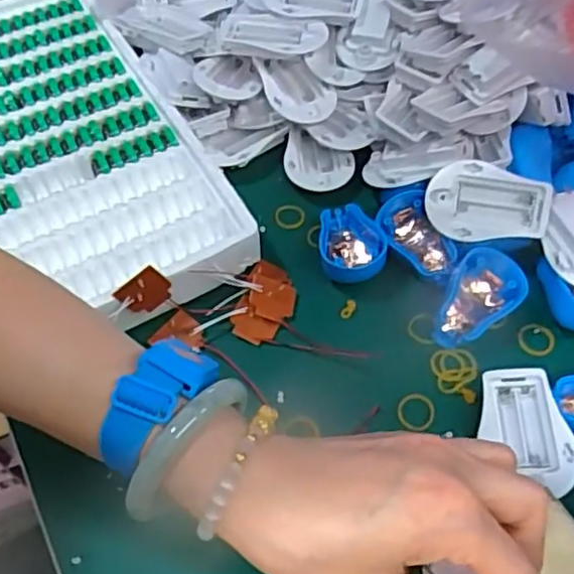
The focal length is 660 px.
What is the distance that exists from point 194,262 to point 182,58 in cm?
19.4

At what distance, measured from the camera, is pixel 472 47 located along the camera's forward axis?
0.468 metres

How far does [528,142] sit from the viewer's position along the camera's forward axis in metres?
0.495

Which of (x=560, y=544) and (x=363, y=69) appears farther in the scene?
(x=363, y=69)

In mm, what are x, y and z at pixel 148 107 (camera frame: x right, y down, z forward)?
(-110, -143, 522)

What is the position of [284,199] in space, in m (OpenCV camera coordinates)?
(-0.002, -0.067, 0.506)

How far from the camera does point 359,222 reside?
1.558 feet

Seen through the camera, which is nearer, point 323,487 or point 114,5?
point 323,487

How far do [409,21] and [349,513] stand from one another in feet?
1.267

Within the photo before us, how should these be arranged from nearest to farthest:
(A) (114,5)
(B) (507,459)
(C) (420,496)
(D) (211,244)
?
(C) (420,496), (B) (507,459), (D) (211,244), (A) (114,5)

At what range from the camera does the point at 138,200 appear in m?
0.469

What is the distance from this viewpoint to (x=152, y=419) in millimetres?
252

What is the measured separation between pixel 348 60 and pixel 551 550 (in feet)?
1.208

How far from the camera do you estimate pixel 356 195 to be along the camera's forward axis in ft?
1.637

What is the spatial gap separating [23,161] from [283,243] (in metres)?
0.204

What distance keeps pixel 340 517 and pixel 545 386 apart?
0.699 feet

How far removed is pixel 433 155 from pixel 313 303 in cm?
13.5

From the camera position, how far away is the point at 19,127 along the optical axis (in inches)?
20.06

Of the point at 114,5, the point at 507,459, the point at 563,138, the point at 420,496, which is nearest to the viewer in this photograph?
the point at 420,496

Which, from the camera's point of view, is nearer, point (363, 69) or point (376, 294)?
point (376, 294)

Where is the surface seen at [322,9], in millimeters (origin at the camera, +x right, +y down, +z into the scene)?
(28, -214, 507)

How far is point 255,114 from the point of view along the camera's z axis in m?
0.519

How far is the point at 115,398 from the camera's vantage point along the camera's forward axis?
25.4 cm
